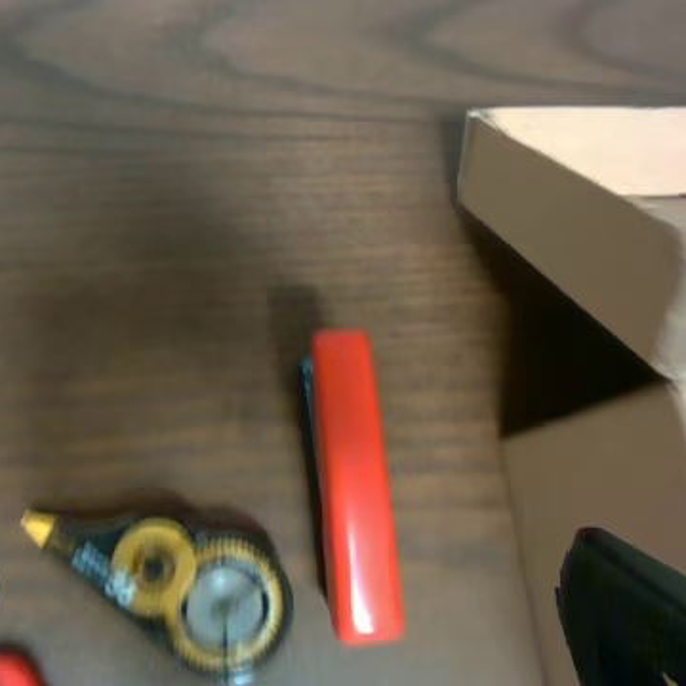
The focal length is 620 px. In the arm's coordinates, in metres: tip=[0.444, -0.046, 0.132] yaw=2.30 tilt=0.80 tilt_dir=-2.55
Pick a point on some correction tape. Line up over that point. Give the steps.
Correction tape: at (172, 584)
Spot straight below the gripper: (218, 559)
Error right in the image ≈ -0.016 m
Error up in the image ≈ -0.009 m
Image right, in the arm's axes = (cos(yaw), sin(yaw)) = (cos(2.30), sin(2.30)) = (-0.666, 0.746)
Image up, in the arm's axes = (-sin(yaw), cos(yaw)) = (-0.746, -0.666)
Move = error right × image right + error up × image up = -0.016 × (-0.666, 0.746) + (-0.009) × (-0.746, -0.666) = (0.017, -0.006) m
Target = tip + move = (0.444, -0.046) + (0.017, -0.006) = (0.461, -0.052) m
Distance to move = √(0.017² + (-0.006)²) = 0.018 m
Lined up already (within 0.02 m)? 0.018 < 0.02, so yes
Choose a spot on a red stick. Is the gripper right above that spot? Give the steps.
Red stick: at (351, 483)
Spot straight below the gripper: (218, 559)
Error right in the image ≈ 0.041 m
Error up in the image ≈ 0.024 m
Image right, in the arm's axes = (cos(yaw), sin(yaw)) = (cos(2.30), sin(2.30)) = (-0.666, 0.746)
Image up, in the arm's axes = (-sin(yaw), cos(yaw)) = (-0.746, -0.666)
Move = error right × image right + error up × image up = 0.041 × (-0.666, 0.746) + 0.024 × (-0.746, -0.666) = (-0.045, 0.015) m
Target = tip + move = (0.444, -0.046) + (-0.045, 0.015) = (0.399, -0.031) m
Distance to move = √((-0.045)² + 0.015²) = 0.047 m
Lined up (within 0.02 m)? 0.047 ≥ 0.02, so no
